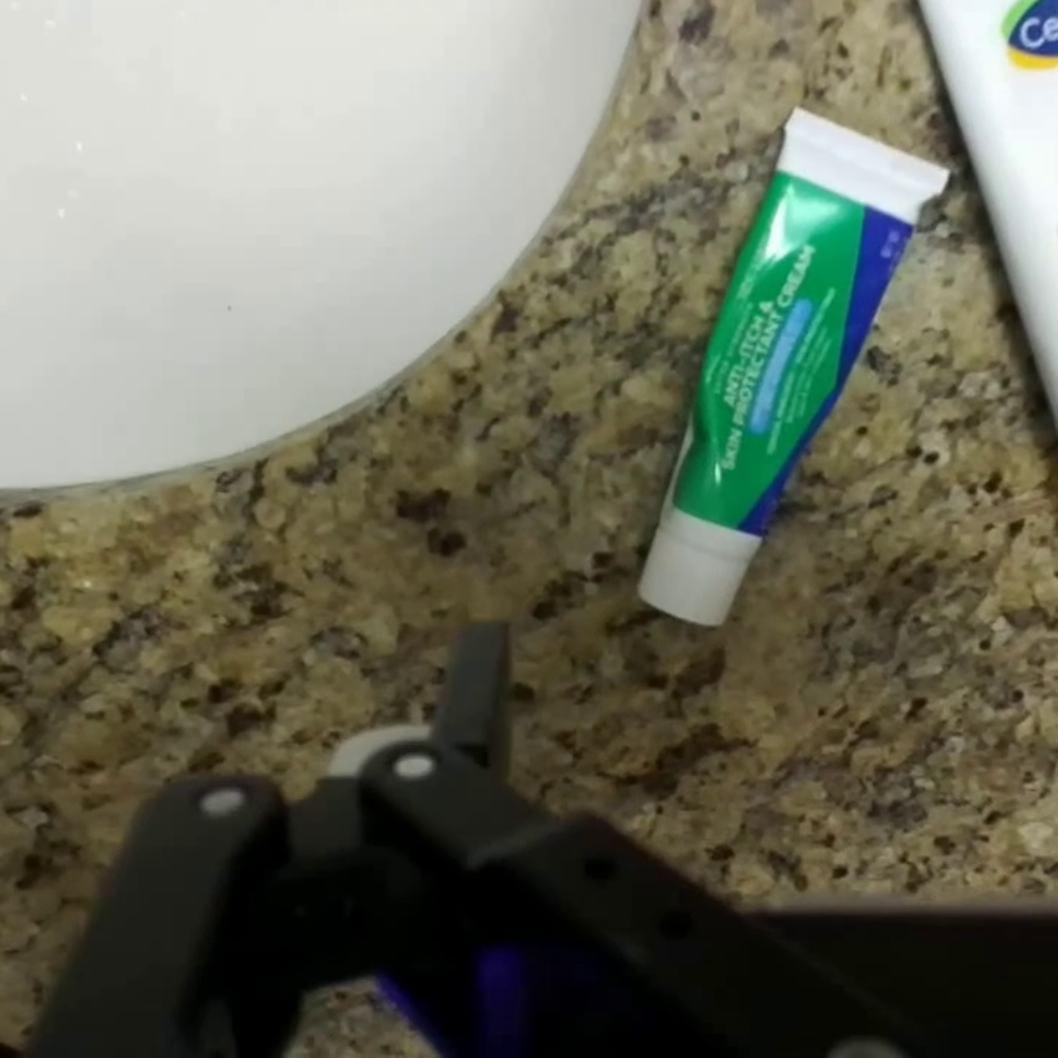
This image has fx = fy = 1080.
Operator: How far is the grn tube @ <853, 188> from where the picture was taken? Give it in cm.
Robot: 23.4
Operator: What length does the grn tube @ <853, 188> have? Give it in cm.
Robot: 11.4
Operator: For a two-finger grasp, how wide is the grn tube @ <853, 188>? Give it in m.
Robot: 0.033
